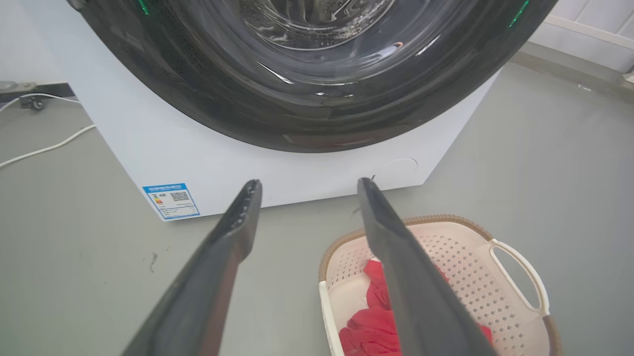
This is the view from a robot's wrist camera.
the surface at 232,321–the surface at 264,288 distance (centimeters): 7.6
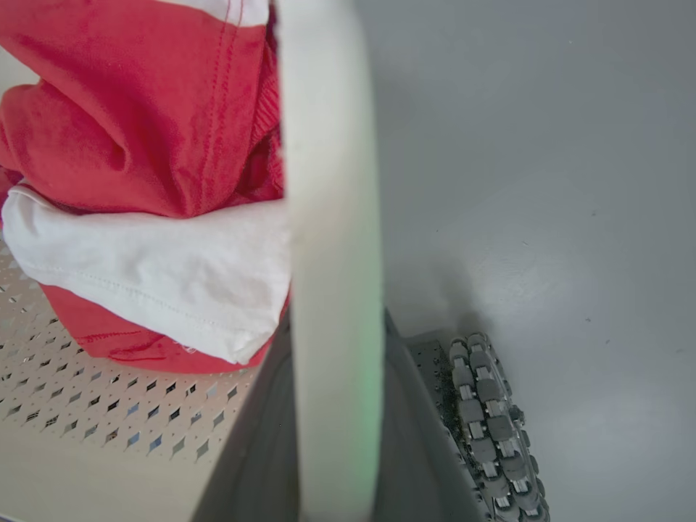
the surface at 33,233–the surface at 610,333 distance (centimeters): 52.6
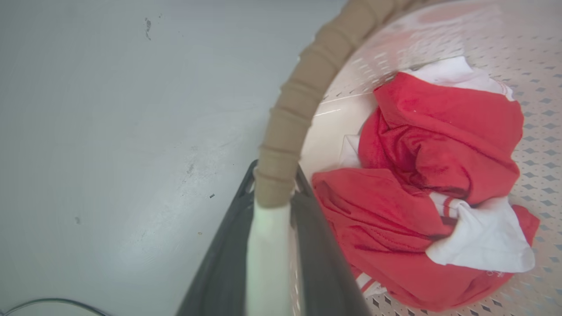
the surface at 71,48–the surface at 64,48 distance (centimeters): 0.9
